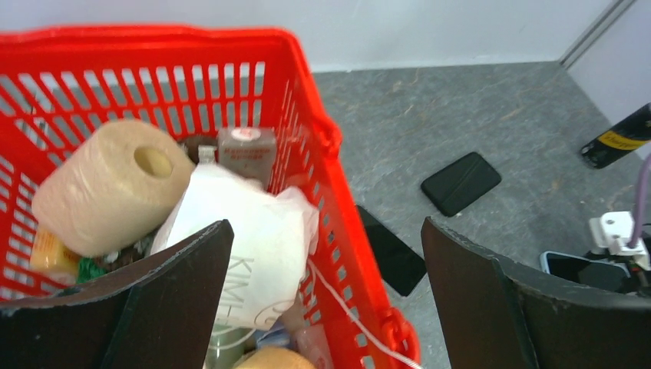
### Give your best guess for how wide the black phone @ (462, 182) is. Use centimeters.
7.5cm

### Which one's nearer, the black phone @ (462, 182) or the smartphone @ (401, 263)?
the smartphone

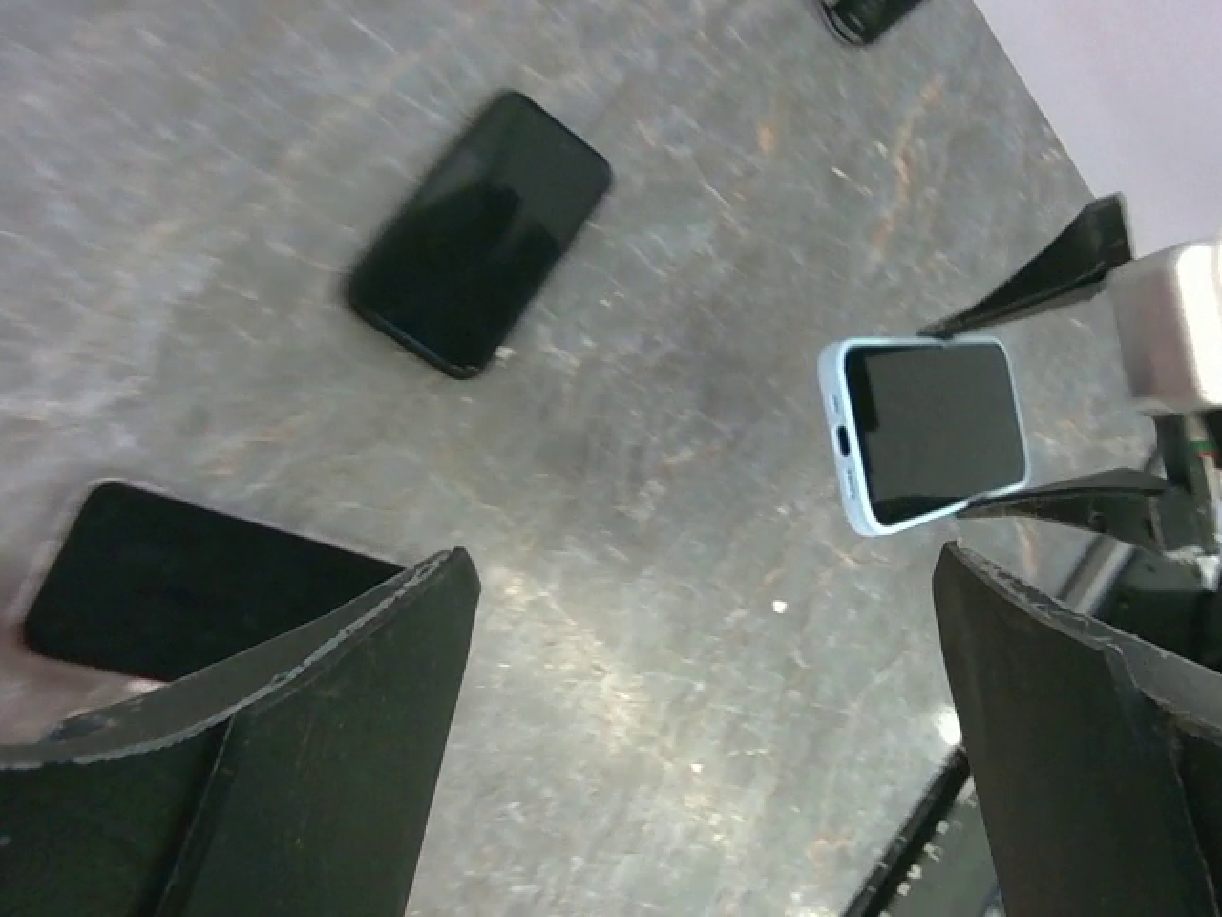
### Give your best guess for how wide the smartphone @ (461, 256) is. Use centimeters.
7.1cm

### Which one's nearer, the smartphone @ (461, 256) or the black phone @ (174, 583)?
the black phone

